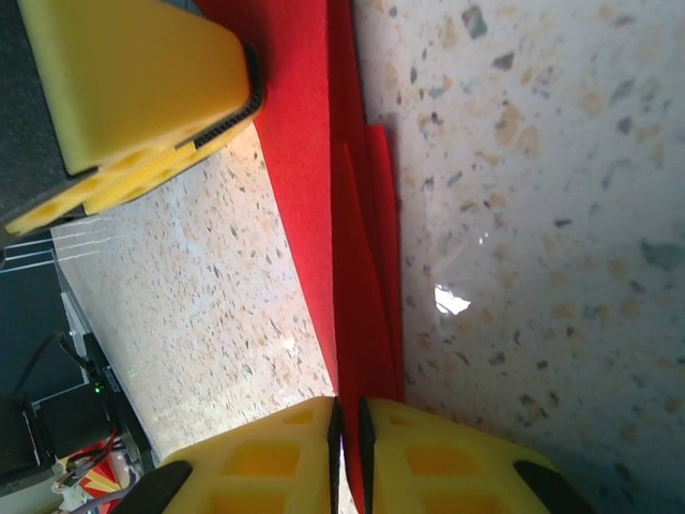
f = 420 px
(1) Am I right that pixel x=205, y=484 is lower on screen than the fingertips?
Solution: Yes.
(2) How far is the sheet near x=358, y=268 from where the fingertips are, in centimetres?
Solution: Right now, the sheet near x=358, y=268 is 3.5 cm from the gripper tips.
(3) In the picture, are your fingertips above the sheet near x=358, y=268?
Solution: No.
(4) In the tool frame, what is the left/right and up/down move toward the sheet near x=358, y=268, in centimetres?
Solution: The alignment correction needed for the sheet near x=358, y=268 in the gripper frame is 0.1 cm right and 3.4 cm up.
